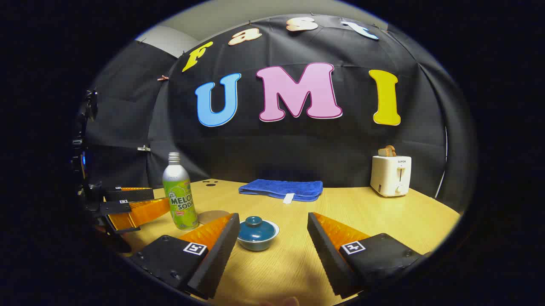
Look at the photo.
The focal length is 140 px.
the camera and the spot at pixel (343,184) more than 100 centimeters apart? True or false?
False.
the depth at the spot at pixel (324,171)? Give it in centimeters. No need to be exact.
~60 centimeters.
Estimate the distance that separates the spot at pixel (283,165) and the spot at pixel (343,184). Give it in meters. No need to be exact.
~0.31 meters.
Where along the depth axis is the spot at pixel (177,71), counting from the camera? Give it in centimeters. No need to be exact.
~83 centimeters.
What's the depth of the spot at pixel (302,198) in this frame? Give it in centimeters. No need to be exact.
~46 centimeters.
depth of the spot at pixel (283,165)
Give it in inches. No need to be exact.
~26 inches.
